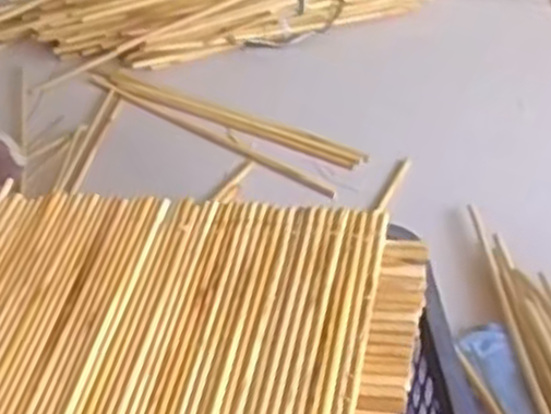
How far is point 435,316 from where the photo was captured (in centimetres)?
64.9

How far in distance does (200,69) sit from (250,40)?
9.2 centimetres

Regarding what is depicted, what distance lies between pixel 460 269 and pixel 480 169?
19.0 centimetres

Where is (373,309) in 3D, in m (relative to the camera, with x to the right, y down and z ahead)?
(0.069, 0.075, 0.607)

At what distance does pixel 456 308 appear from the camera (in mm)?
1022

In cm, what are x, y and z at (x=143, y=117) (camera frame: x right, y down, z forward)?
(-20.0, -13.3, 124.3)

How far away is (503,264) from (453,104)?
0.32 meters

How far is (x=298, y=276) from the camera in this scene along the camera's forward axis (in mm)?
631

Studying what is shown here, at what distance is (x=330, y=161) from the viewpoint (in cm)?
120.7

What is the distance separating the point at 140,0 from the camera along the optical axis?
1362 mm

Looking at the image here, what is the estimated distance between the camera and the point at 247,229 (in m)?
0.68

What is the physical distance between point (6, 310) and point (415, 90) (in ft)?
2.74

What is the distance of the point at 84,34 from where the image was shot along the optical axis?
1347mm

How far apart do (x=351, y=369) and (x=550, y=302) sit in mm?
514

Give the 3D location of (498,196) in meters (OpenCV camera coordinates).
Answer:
(0.294, -0.012, 1.161)

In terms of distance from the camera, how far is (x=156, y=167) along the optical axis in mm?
1174

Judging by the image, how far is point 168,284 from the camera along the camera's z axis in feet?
2.10
